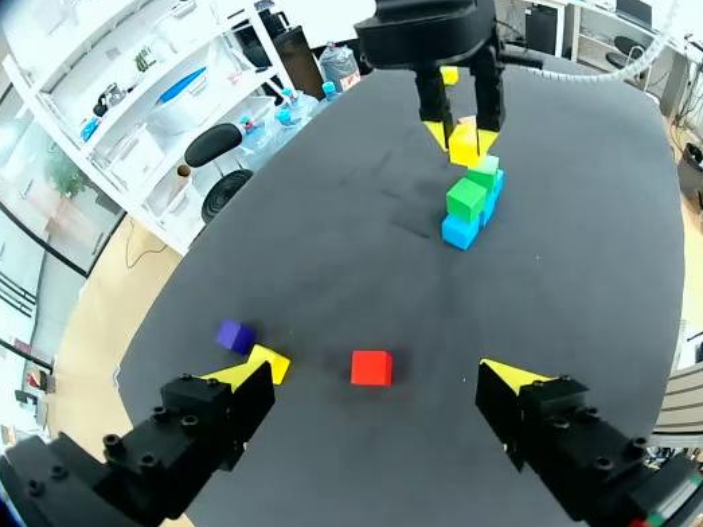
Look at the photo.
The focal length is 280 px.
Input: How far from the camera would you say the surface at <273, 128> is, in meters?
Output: 1.219 m.
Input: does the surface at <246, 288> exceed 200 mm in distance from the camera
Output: Yes.
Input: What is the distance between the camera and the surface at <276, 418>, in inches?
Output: 10.3 in.
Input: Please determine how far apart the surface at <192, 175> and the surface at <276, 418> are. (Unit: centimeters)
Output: 144.2 cm.
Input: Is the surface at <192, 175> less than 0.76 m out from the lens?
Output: No.
